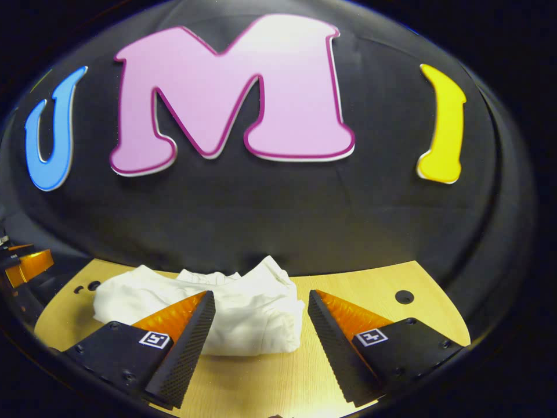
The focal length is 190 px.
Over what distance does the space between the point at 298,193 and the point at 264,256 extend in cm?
18.0

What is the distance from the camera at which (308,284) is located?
0.417 meters

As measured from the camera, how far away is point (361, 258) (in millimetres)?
423

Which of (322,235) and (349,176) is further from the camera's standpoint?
(322,235)

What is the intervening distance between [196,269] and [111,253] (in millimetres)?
287

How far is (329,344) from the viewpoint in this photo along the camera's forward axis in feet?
0.260

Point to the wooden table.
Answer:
[252,383]

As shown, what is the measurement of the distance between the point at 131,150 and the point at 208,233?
0.221m

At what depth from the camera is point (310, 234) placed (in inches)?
14.29

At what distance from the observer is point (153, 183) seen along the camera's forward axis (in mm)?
249

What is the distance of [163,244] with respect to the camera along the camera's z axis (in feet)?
1.123

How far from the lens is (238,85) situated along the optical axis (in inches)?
7.68

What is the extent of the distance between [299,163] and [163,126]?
0.211 m

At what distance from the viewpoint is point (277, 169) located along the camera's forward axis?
10.88 inches

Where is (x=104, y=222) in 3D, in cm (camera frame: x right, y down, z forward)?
(-39.1, 3.1, 28.4)

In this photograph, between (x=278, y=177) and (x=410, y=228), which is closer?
(x=278, y=177)

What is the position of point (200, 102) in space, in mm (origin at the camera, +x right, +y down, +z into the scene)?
(-99, -167, 198)

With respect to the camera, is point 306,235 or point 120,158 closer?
point 120,158
